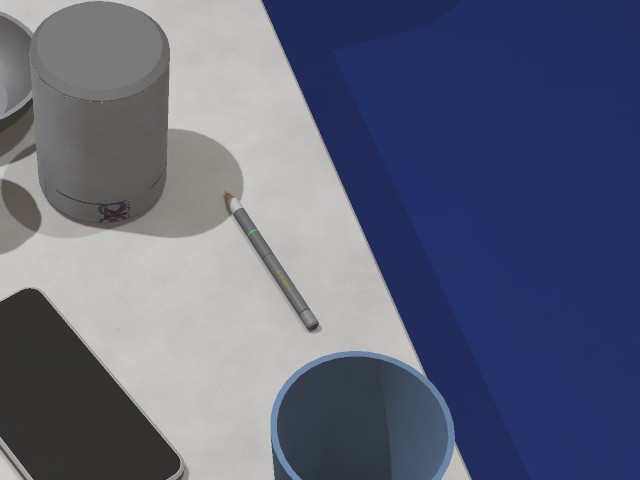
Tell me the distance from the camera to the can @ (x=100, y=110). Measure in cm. 79.4 cm
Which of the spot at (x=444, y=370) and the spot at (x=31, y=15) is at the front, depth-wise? the spot at (x=31, y=15)
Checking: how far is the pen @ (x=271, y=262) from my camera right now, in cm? 85.9 cm
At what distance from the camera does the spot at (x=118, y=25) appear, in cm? 81.7 cm
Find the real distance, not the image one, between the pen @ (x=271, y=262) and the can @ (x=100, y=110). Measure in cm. 13.5 cm
